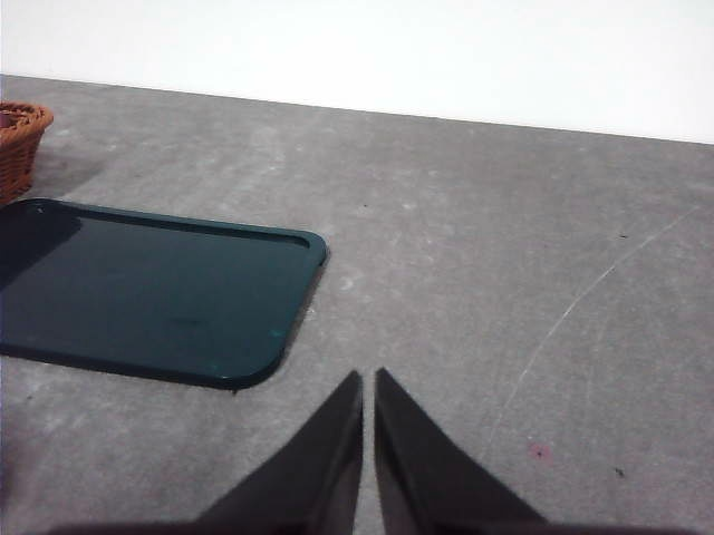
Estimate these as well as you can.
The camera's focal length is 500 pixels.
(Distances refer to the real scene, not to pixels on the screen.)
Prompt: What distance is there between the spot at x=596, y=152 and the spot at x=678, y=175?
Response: In the real scene, the spot at x=596, y=152 and the spot at x=678, y=175 are separated by 9.4 cm, point to point.

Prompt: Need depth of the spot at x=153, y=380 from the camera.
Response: The photo places the spot at x=153, y=380 at a depth of 27.5 cm.

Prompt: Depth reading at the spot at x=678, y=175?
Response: Along the camera's viewing axis, the spot at x=678, y=175 is 56.4 cm out.

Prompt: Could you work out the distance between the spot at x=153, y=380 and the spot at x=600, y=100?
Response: The distance separating the spot at x=153, y=380 and the spot at x=600, y=100 is roughly 62.6 cm.

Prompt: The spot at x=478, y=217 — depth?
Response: The camera sees the spot at x=478, y=217 at a depth of 45.5 cm.

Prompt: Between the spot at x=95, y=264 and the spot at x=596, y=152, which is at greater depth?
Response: For the spot at x=95, y=264 versus the spot at x=596, y=152, the deeper object is the spot at x=596, y=152.

